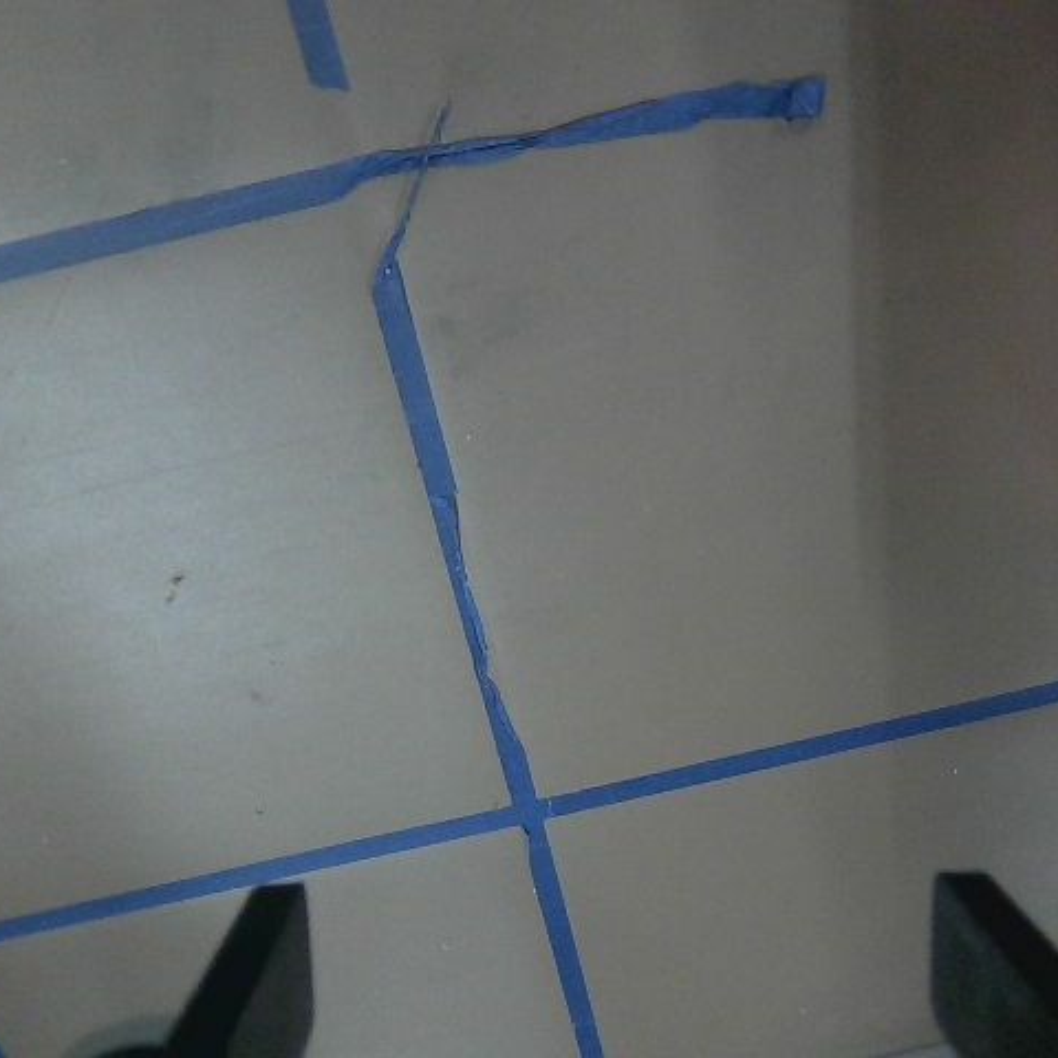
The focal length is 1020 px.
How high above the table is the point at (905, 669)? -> 0 centimeters
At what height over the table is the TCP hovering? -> 19 centimeters
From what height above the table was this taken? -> 31 centimeters
